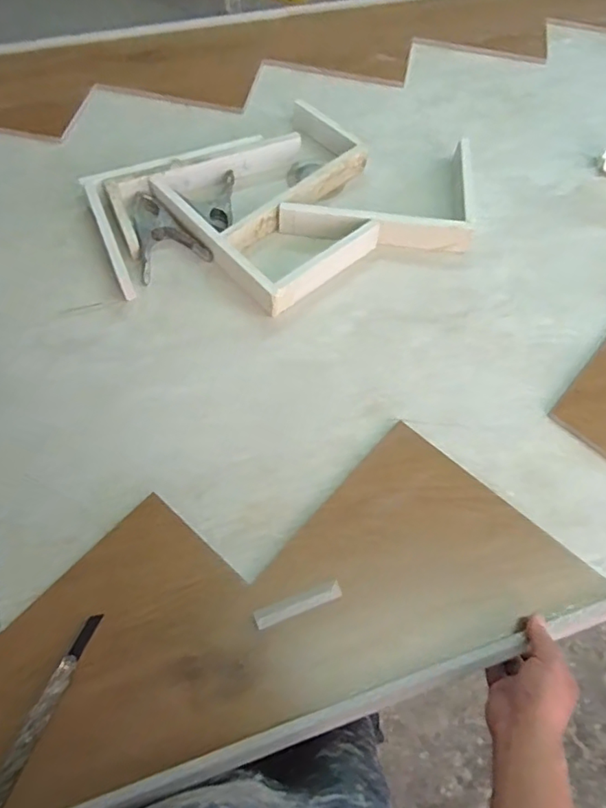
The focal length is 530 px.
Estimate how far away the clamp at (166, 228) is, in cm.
81.6
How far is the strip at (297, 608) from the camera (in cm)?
58.5
